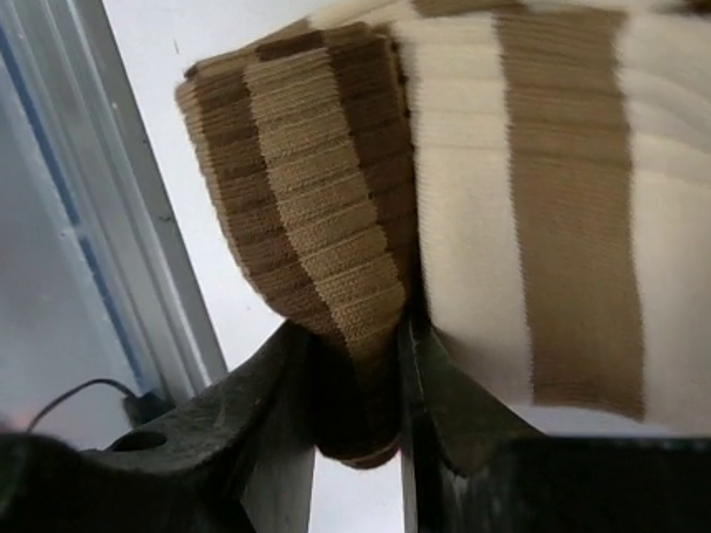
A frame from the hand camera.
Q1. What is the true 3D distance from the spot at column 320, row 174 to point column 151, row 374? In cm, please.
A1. 22.1

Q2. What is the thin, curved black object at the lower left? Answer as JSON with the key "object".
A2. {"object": "cable"}

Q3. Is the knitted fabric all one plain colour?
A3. No, it is striped.

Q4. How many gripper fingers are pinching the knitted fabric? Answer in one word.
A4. Two

